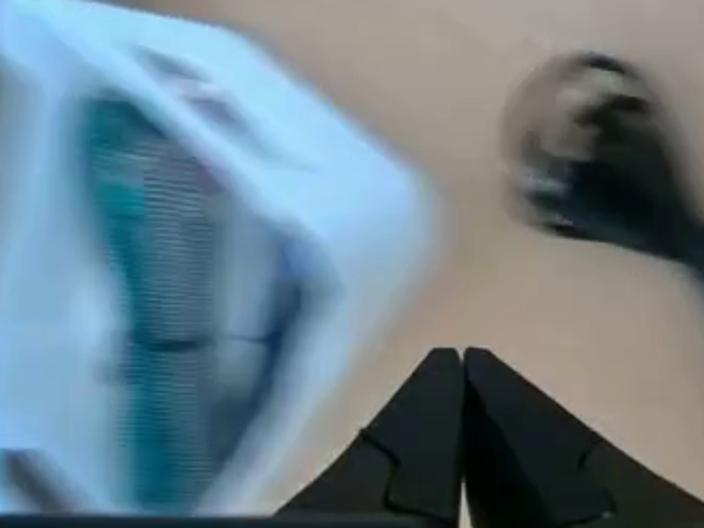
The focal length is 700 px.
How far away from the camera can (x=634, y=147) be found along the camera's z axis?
0.18 metres

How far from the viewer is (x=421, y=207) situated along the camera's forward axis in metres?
0.22

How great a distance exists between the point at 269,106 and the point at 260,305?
0.08 m

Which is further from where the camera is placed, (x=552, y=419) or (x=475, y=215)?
(x=475, y=215)

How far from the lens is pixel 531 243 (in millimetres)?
207

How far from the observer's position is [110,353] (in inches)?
11.95

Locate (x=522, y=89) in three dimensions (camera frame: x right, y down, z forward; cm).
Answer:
(4.9, -5.0, 19.6)

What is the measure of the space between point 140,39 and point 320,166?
0.06m

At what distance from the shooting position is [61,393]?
0.32m

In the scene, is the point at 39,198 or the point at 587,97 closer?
the point at 587,97

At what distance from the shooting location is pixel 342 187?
7.66 inches

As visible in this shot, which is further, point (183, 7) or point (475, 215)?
point (183, 7)

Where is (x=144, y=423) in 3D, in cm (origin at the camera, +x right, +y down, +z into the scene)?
(-8.5, 6.6, 29.1)

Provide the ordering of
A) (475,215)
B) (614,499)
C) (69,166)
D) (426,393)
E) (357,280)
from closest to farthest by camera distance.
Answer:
(614,499), (426,393), (357,280), (475,215), (69,166)

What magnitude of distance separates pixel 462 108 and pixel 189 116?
3.19 inches

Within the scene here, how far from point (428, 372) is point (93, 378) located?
265mm

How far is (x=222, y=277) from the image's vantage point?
26.9 centimetres

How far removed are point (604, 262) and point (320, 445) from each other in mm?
133

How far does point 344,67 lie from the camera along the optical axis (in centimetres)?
22.3

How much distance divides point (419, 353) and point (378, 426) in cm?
16.2

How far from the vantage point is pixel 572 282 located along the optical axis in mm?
203

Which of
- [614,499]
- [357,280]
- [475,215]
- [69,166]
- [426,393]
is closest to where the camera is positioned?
[614,499]

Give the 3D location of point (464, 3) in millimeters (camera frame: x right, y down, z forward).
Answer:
(33, -75, 198)
